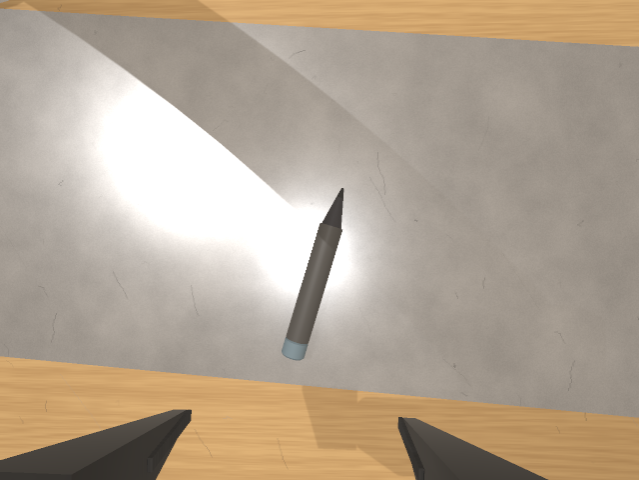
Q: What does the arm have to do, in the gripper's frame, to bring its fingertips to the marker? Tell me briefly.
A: 0.4 cm right, 4.0 cm up and 7.5 cm forward to get there.
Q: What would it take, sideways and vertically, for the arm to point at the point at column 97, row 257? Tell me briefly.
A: Correction is 12.8 cm left and 5.3 cm up.
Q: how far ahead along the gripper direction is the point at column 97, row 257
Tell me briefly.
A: Something like 9.1 cm.
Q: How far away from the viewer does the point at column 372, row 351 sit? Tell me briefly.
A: It's roughly 21.8 cm from the lens.
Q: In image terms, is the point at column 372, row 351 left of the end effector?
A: no
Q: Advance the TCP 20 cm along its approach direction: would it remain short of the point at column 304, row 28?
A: no
